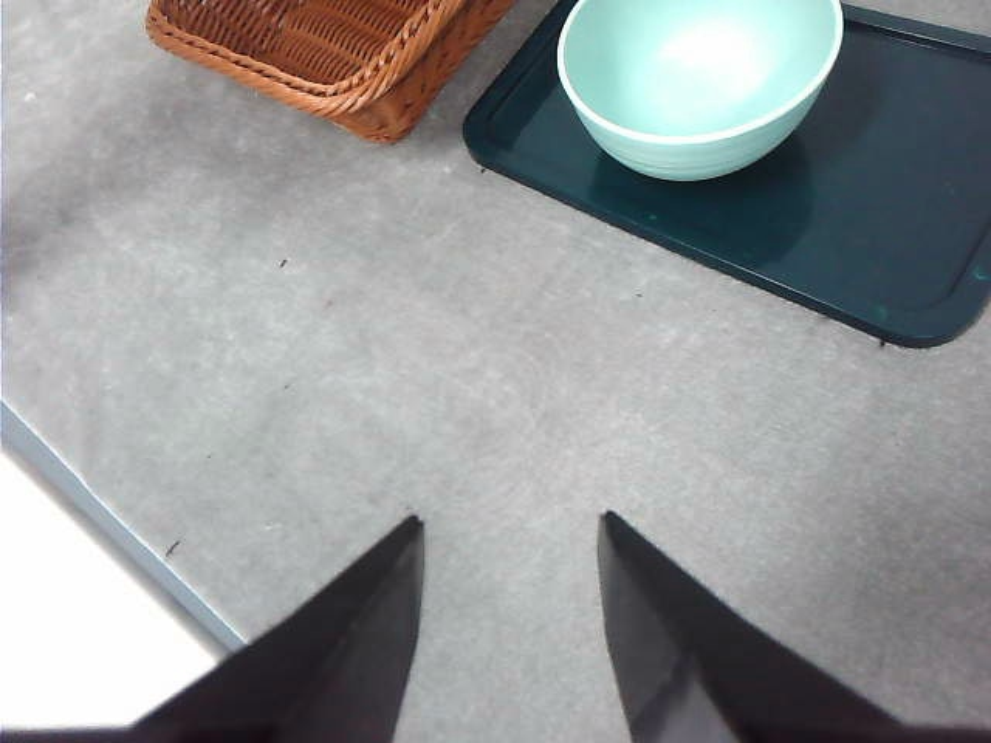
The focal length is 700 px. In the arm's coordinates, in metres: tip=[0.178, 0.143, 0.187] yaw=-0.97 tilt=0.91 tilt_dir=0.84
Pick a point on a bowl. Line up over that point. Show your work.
Bowl: at (686, 89)
Going straight down, the gripper lands at: (635, 653)
Error right in the image ≈ 0.050 m
Error up in the image ≈ 0.268 m
Image right, in the arm's axes = (cos(yaw), sin(yaw)) = (cos(-0.97), sin(-0.97)) = (0.565, -0.825)
Image up, in the arm's axes = (-sin(yaw), cos(yaw)) = (0.825, 0.565)
Move = error right * image right + error up * image up = 0.050 * (0.565, -0.825) + 0.268 * (0.825, 0.565) = (0.249, 0.110) m
Goal = tip + move = (0.178, 0.143) + (0.249, 0.110) = (0.427, 0.253) m
Length of the move = sqrt(0.249^2 + 0.110^2) = 0.272 m
Already lined up (within 0.02 m)? 0.272 >= 0.02, so no
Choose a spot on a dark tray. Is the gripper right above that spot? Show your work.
Dark tray: at (861, 220)
Going straight down, the gripper lands at: (635, 653)
Error right in the image ≈ 0.115 m
Error up in the image ≈ 0.175 m
Image right, in the arm's axes = (cos(yaw), sin(yaw)) = (cos(-0.97), sin(-0.97)) = (0.565, -0.825)
Image up, in the arm's axes = (-sin(yaw), cos(yaw)) = (0.825, 0.565)
Move = error right * image right + error up * image up = 0.115 * (0.565, -0.825) + 0.175 * (0.825, 0.565) = (0.209, 0.004) m
Goal = tip + move = (0.178, 0.143) + (0.209, 0.004) = (0.387, 0.147) m
Length of the move = sqrt(0.209^2 + 0.004^2) = 0.209 m
Lined up (within 0.02 m)? 0.209 >= 0.02, so no
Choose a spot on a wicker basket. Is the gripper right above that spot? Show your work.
Wicker basket: at (363, 42)
Going straight down, the gripper lands at: (635, 653)
Error right in the image ≈ -0.136 m
Error up in the image ≈ 0.355 m
Image right, in the arm's axes = (cos(yaw), sin(yaw)) = (cos(-0.97), sin(-0.97)) = (0.565, -0.825)
Image up, in the arm's axes = (-sin(yaw), cos(yaw)) = (0.825, 0.565)
Move = error right * image right + error up * image up = -0.136 * (0.565, -0.825) + 0.355 * (0.825, 0.565) = (0.216, 0.313) m
Goal = tip + move = (0.178, 0.143) + (0.216, 0.313) = (0.394, 0.456) m
Length of the move = sqrt(0.216^2 + 0.313^2) = 0.380 m
Lined up (within 0.02 m)? 0.380 >= 0.02, so no
